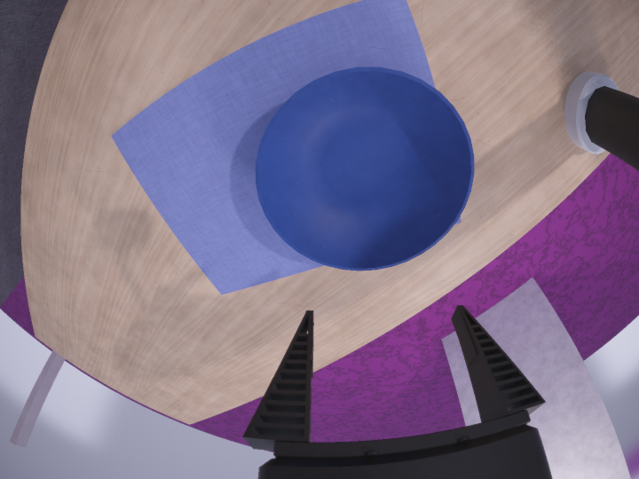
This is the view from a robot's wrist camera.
range to the bowl at (x=365, y=168) (metres):
0.24
the spot at pixel (x=113, y=375) depth (metres):
0.55
the spot at pixel (x=258, y=67) distance from lens (metres):
0.20
the spot at pixel (x=250, y=58) depth (from camera) (metres):
0.19
the spot at pixel (x=563, y=71) distance from lens (metres):
0.17
closer to camera (the spot at pixel (x=400, y=144) vs the spot at pixel (x=272, y=330)):
spot at pixel (x=400, y=144)
range to the spot at pixel (x=80, y=283) (metres):
0.35
